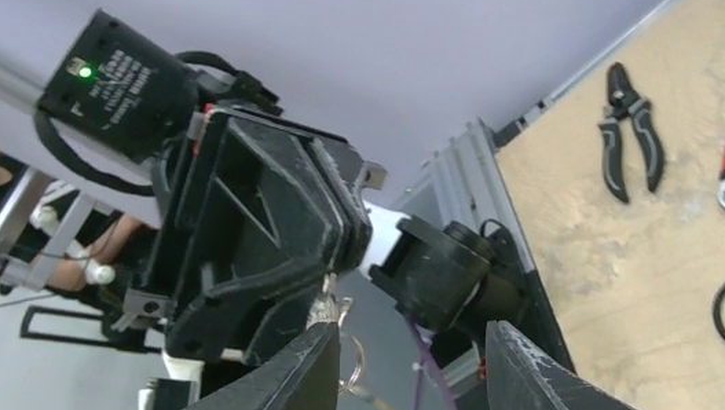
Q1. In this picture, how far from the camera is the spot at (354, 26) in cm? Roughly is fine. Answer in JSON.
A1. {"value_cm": 67}

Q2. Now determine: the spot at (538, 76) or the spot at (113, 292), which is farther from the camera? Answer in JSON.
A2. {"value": "spot at (113, 292)"}

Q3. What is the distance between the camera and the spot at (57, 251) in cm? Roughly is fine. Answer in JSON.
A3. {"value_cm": 107}

